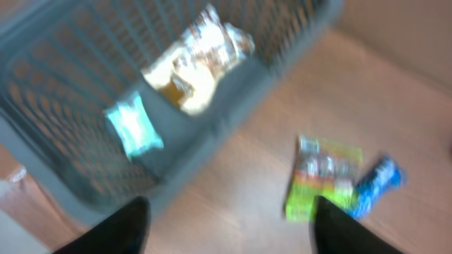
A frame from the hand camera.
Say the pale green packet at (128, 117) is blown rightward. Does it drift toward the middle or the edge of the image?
The middle
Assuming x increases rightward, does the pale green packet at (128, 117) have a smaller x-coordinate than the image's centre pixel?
Yes
